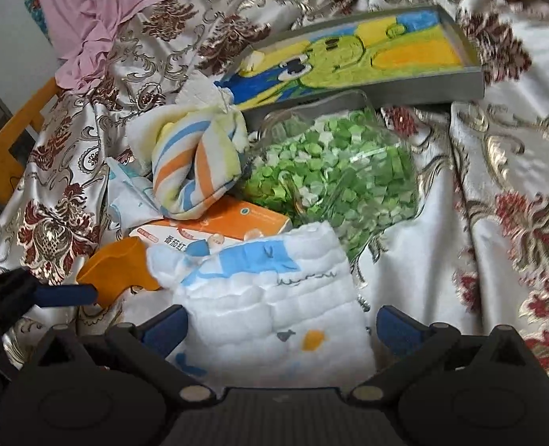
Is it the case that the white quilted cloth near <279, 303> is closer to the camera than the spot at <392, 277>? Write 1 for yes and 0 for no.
1
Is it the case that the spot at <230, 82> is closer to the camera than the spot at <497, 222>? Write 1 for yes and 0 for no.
0
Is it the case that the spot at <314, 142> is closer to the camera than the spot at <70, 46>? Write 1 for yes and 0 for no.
1
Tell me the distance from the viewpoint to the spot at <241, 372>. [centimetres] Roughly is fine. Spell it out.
fourteen centimetres
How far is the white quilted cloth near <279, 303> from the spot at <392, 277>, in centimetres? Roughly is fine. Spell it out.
eight centimetres
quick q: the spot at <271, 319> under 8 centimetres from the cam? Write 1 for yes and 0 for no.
0
